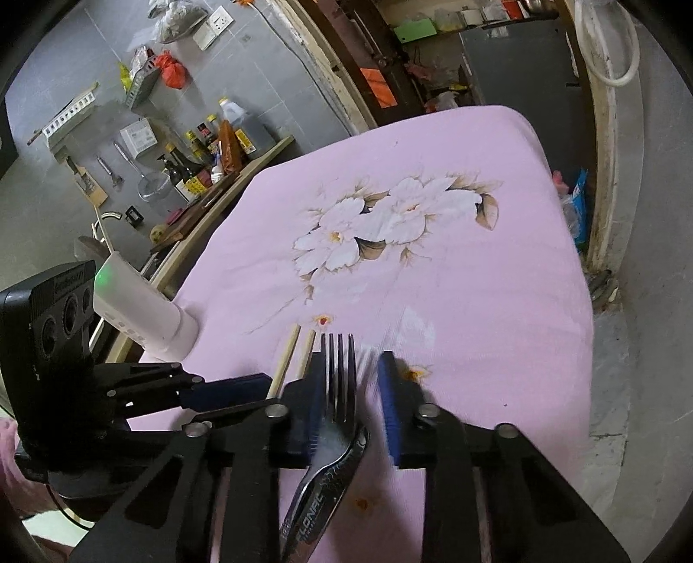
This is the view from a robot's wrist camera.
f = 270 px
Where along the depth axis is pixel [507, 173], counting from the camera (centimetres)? Roughly 16.8 cm from the viewpoint.
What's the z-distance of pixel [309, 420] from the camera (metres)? Depth: 0.076 m.
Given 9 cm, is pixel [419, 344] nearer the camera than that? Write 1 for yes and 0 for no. 0
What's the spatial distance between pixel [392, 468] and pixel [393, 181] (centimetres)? It's about 23.6 cm.
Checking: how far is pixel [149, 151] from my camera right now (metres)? I'd say 0.756 m.
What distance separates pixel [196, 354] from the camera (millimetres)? The depth is 226 mm.
